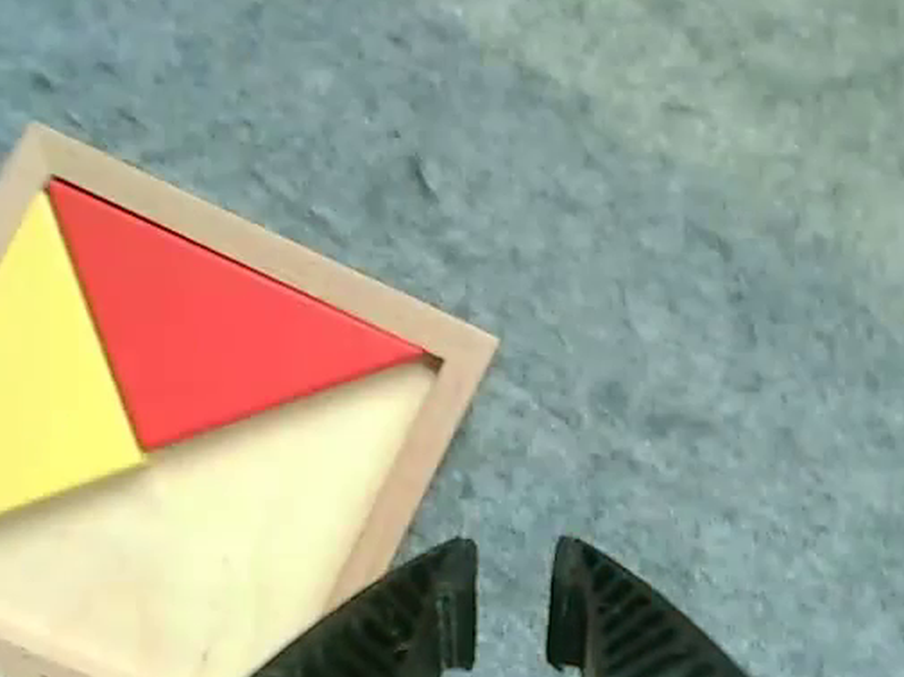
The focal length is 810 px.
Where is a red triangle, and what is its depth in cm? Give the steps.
Position in the image: (212, 342)
Edges: (153, 448), (239, 263)
Apparent size = √((239 - 153)² + (448 - 263)²) = 204 px
Real size ≈ 4.7 cm
Depth = focal length · real size / apparent size = 810 · 4.7 / 204 = 18.7 cm
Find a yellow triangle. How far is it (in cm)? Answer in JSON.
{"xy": [33, 423], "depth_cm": 18.3}
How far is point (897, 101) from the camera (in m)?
0.212
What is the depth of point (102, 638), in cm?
19.0
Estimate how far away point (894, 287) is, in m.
0.210
